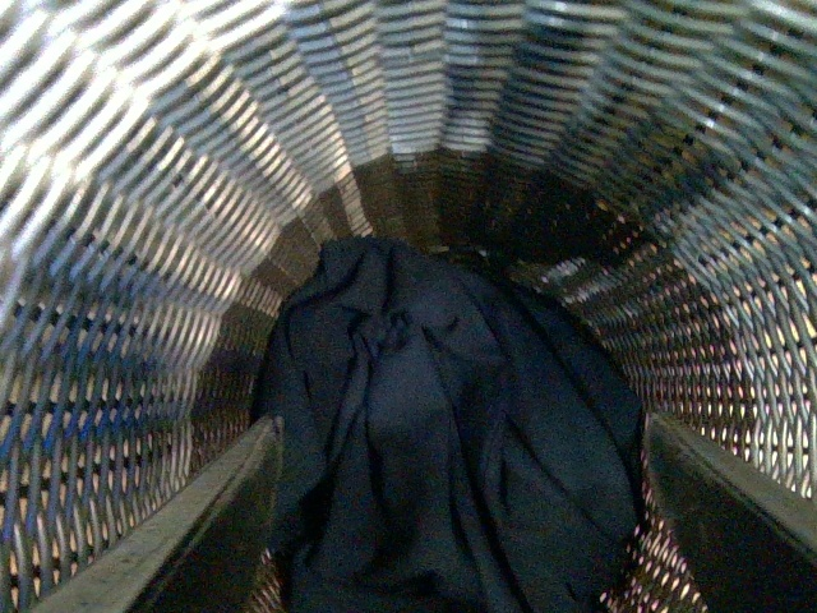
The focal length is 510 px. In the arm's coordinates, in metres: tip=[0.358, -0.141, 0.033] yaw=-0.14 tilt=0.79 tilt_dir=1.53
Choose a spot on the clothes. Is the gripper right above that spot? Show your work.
Clothes: pixel (447, 447)
Where the gripper would land: (453, 442)
Gap right in the image ~ -0.004 m
Gap up in the image ~ -0.004 m
Image right, in the arm's axes = (cos(yaw), sin(yaw)) = (cos(-0.14), sin(-0.14)) = (0.990, -0.140)
Image up, in the arm's axes = (-sin(yaw), cos(yaw)) = (0.140, 0.990)
Move = gap right * image right + gap up * image up = -0.004 * (0.990, -0.140) + (-0.004) * (0.140, 0.990) = (-0.005, -0.003) m
Goal = tip + move = (0.358, -0.141) + (-0.005, -0.003) = (0.353, -0.144) m
Length of the move = sqrt((-0.005)**2 + (-0.003)**2) = 0.006 m
Lined up (within 0.02 m)? 0.006 < 0.02, so yes
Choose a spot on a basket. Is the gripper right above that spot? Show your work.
Basket: pixel (155, 192)
Where the gripper would land: (453, 442)
Gap right in the image ~ -0.129 m
Gap up in the image ~ 0.101 m
Image right, in the arm's axes = (cos(yaw), sin(yaw)) = (cos(-0.14), sin(-0.14)) = (0.990, -0.140)
Image up, in the arm's axes = (-sin(yaw), cos(yaw)) = (0.140, 0.990)
Move = gap right * image right + gap up * image up = -0.129 * (0.990, -0.140) + 0.101 * (0.140, 0.990) = (-0.114, 0.118) m
Goal = tip + move = (0.358, -0.141) + (-0.114, 0.118) = (0.244, -0.023) m
Length of the move = sqrt((-0.114)**2 + 0.118**2) = 0.164 m
Lined up (within 0.02 m)? 0.164 >= 0.02, so no
